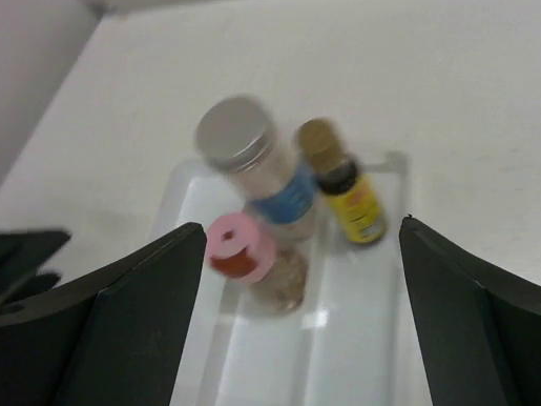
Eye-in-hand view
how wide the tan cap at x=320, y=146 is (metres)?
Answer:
I'd say 0.023 metres.
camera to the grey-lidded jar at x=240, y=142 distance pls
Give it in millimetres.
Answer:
It's 280 millimetres away.
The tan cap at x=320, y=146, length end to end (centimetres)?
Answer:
Somewhere around 3.4 centimetres.
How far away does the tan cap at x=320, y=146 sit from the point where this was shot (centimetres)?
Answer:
The depth is 25.4 centimetres.
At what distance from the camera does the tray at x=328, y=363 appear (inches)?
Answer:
Roughly 13.3 inches.
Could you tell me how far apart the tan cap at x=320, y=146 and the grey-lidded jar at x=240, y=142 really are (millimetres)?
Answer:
Straight line: 60 millimetres.
